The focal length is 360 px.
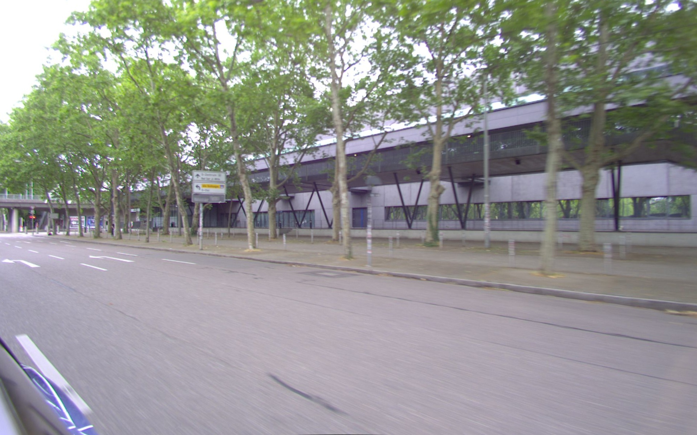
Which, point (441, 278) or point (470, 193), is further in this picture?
point (470, 193)

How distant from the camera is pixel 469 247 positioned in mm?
19992

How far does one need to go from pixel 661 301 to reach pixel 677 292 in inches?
44.0

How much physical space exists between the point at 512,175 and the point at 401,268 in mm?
21842

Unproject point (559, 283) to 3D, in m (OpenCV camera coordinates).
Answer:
(5.44, 1.64, 9.12)

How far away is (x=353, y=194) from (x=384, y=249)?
28.6 m

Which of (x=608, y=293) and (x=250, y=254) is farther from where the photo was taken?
(x=250, y=254)

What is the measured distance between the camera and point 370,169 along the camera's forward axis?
30795 mm

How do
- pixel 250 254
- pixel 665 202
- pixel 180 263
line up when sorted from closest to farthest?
pixel 180 263 < pixel 250 254 < pixel 665 202

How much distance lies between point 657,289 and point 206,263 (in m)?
14.5

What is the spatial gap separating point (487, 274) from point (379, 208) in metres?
34.7

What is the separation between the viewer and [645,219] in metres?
28.2

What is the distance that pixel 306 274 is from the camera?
458 inches

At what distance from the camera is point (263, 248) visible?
22.5 m

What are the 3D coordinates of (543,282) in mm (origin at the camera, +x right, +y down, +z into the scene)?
(5098, 1645, 9216)

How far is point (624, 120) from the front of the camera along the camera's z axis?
1650 cm

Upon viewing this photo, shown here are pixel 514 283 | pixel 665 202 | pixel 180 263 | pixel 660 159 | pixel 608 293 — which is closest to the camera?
pixel 608 293

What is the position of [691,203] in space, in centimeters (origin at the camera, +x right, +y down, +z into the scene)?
(2555, -89, 2658)

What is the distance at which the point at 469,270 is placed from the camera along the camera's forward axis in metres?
11.6

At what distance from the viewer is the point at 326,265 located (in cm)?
1389

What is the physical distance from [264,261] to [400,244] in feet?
34.2

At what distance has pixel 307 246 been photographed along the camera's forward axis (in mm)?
23875

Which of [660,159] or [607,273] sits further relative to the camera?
[660,159]
